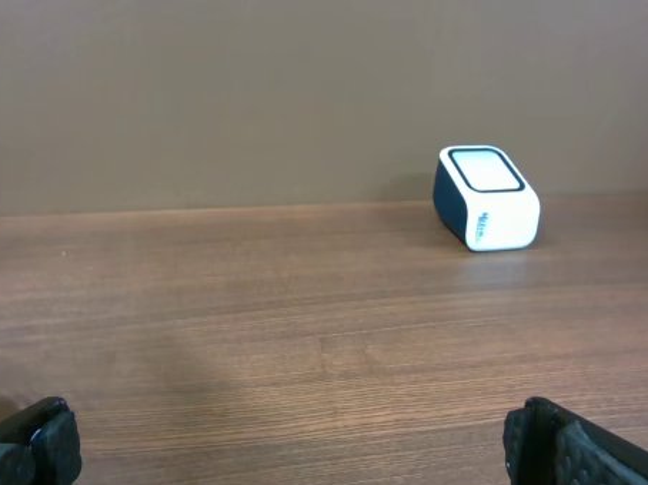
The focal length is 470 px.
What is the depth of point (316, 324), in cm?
40.0
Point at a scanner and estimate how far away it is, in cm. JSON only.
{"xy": [487, 197], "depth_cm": 50.3}
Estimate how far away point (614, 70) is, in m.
0.609
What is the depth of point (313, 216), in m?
0.599
